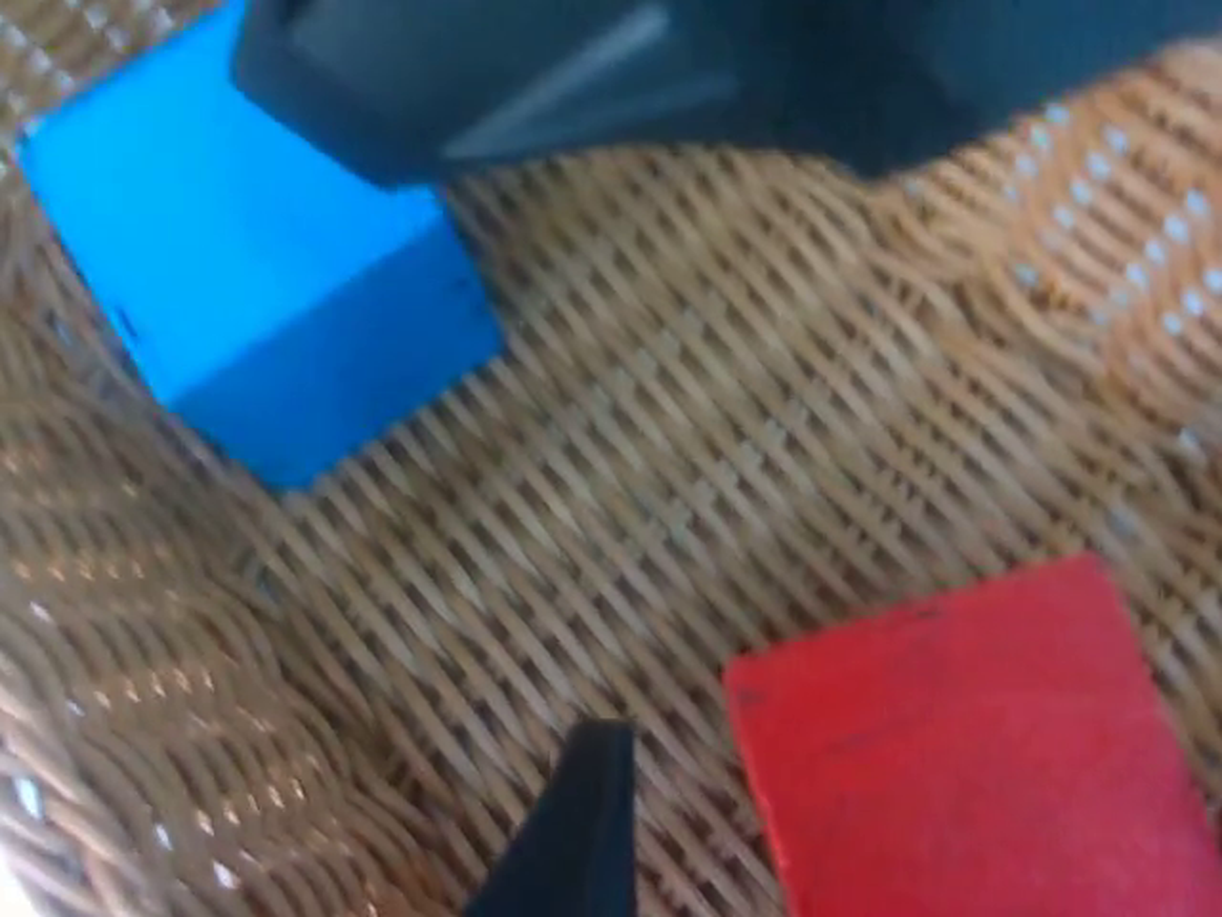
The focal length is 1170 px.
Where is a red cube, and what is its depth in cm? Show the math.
Pixel: (963, 753)
Edges: (771, 851), (1173, 726)
Size in the image = sqrt((1173 - 771)**2 + (851 - 726)**2) = 421 px
Physical size ~ 4.9 cm
Distance = focal length * physical size / size in the image = 1170 * 4.9 / 421 = 13.6 cm
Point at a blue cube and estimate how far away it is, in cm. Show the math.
Pixel: (251, 316)
Edges: (141, 58), (380, 429)
Size in the image = sqrt((380 - 141)**2 + (429 - 58)**2) = 441 px
Physical size ~ 7.0 cm
Distance = focal length * physical size / size in the image = 1170 * 7.0 / 441 = 18.6 cm
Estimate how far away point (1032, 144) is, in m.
0.18
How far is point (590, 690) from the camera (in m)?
0.20
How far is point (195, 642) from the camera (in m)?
0.20
